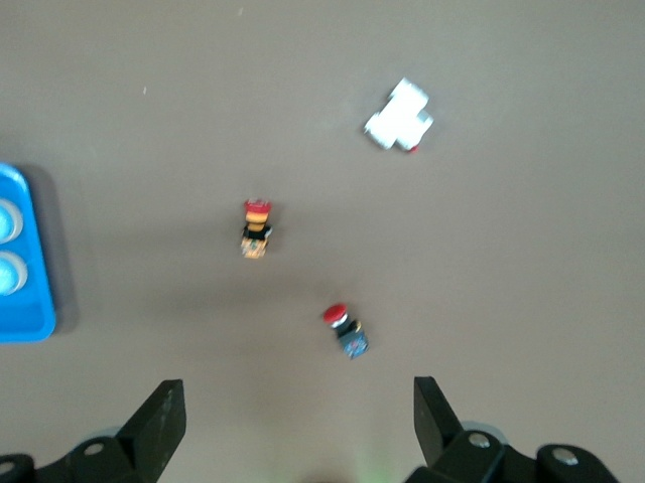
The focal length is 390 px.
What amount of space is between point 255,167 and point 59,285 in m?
0.357

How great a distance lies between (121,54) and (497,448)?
24.06 inches

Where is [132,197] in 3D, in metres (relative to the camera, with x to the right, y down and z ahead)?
(-0.279, -0.066, 0.563)

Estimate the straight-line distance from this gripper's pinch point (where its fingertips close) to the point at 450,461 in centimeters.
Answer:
8.0

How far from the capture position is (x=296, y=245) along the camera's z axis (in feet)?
1.886

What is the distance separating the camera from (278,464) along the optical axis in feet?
2.160

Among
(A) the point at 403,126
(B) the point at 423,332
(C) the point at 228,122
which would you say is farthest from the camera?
(B) the point at 423,332

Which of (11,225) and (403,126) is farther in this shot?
(11,225)

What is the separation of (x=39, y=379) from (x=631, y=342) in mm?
944

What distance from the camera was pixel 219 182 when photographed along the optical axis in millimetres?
557

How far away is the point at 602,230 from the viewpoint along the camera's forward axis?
56.1 centimetres

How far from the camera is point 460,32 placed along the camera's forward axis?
1.665 ft

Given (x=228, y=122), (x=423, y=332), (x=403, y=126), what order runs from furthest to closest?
(x=423, y=332)
(x=228, y=122)
(x=403, y=126)

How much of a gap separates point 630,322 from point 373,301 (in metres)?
0.396

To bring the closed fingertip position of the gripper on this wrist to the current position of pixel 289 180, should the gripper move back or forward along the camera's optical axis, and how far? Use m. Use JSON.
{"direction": "forward", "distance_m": 0.391}

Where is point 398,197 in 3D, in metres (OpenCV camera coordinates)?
(0.105, -0.065, 0.557)

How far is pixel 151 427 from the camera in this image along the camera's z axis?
0.120m

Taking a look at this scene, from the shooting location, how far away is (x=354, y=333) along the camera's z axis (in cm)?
57.6

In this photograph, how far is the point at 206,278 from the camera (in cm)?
58.9

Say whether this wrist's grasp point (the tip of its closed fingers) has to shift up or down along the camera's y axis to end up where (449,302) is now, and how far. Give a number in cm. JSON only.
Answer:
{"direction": "down", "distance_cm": 3.0}

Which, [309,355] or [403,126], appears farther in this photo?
[309,355]

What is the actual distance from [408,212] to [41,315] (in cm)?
57.9

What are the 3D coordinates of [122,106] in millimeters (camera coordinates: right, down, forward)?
(-280, -190, 536)

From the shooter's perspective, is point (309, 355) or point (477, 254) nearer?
point (477, 254)

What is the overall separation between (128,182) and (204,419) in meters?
0.397

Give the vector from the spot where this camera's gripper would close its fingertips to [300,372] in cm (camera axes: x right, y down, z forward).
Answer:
(-2.7, 14.7, 45.6)

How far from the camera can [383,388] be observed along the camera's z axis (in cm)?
62.4
